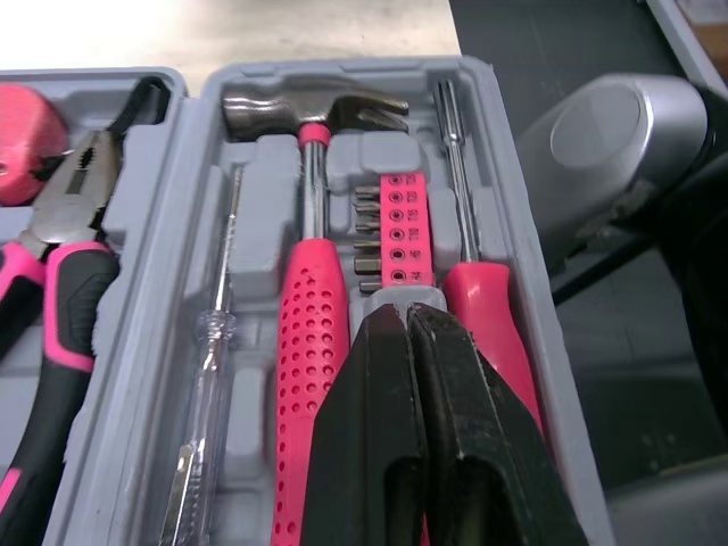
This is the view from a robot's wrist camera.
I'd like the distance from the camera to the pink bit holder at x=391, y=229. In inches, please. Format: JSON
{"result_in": 6.0}
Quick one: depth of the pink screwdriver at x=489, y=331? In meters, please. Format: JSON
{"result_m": 0.129}
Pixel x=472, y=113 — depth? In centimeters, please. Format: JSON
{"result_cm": 18.0}
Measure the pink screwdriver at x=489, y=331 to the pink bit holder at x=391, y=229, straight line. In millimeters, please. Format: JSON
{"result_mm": 47}
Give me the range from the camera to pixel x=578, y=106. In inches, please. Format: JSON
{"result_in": 11.6}
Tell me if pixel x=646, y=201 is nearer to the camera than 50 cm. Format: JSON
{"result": true}
